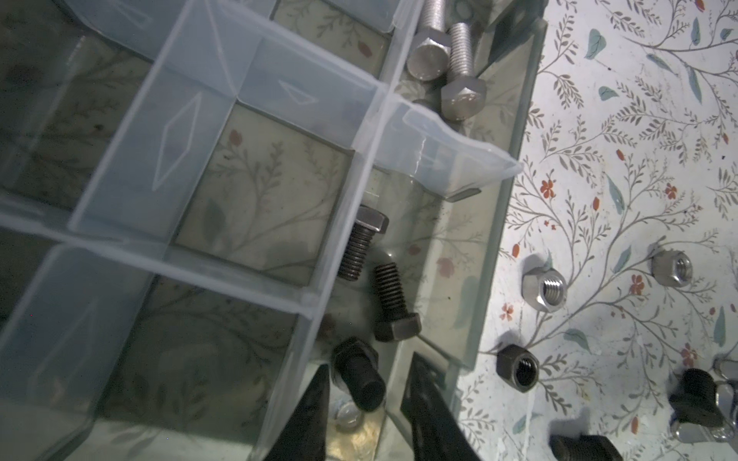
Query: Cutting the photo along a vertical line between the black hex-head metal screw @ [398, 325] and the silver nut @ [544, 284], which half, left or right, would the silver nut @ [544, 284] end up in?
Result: right
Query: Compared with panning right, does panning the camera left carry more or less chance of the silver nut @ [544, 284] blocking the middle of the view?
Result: less
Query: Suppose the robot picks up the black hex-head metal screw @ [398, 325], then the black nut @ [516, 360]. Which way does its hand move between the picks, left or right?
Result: right
